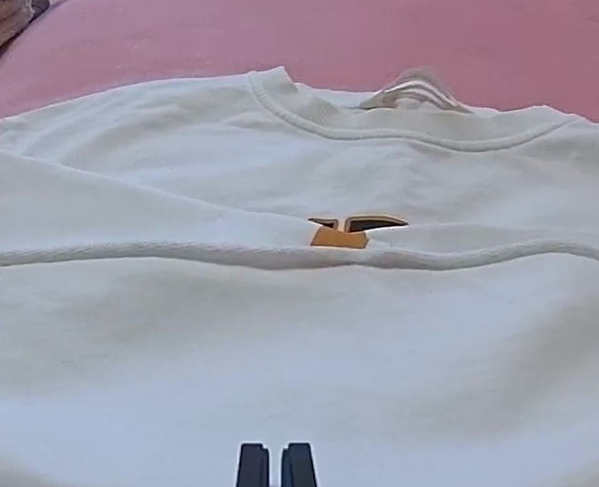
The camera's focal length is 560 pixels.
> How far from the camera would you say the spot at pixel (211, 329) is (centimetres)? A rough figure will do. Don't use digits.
eighteen centimetres
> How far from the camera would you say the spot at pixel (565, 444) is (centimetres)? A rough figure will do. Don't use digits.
thirteen centimetres
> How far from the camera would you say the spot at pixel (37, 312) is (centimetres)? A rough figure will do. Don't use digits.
nineteen centimetres
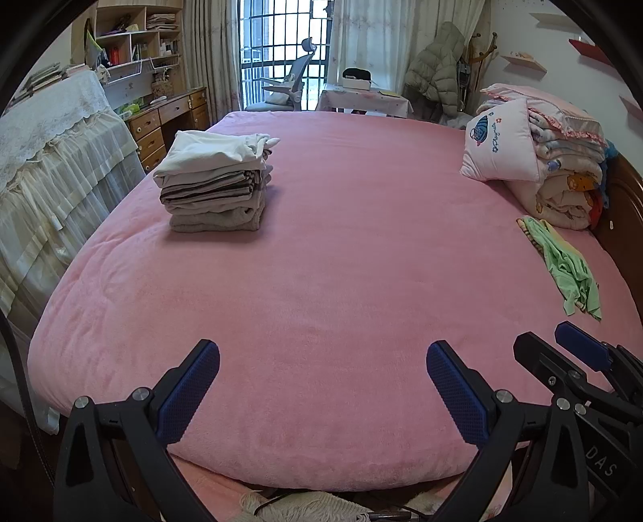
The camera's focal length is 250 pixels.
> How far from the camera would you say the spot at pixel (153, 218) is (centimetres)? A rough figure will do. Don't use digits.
fifty-five centimetres
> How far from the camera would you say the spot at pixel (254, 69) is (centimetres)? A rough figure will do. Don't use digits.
one hundred eighty-five centimetres
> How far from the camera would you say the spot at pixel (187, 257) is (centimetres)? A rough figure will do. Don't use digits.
forty-seven centimetres
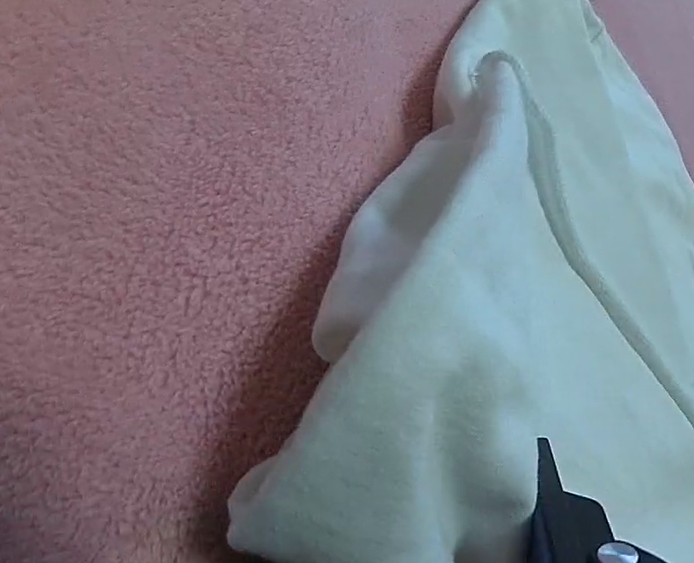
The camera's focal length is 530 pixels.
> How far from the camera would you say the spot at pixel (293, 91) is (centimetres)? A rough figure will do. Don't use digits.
ten centimetres
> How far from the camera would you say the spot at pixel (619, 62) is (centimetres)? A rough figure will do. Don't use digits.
twenty-one centimetres
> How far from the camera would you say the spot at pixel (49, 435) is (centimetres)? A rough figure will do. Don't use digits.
six centimetres
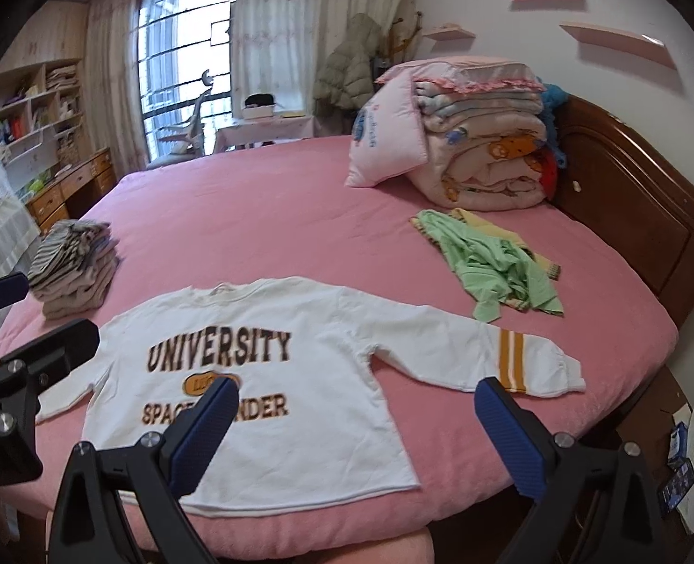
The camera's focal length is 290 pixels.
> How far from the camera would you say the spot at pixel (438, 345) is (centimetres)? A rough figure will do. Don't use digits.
forty-four centimetres
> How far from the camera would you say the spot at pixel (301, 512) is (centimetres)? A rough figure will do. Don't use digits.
twenty-four centimetres
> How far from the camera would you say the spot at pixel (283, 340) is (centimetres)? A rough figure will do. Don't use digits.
forty-five centimetres
